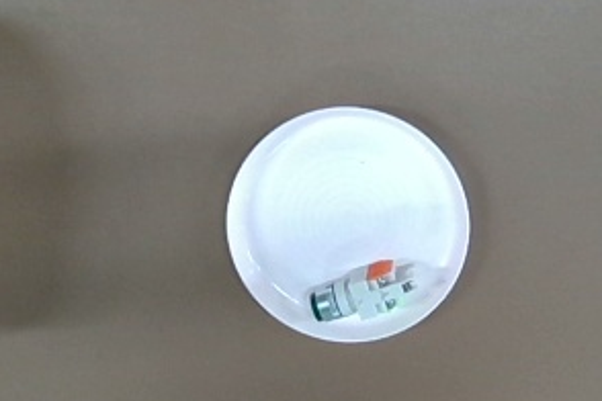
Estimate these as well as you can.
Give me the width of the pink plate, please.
187 millimetres
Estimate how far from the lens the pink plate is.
612 millimetres
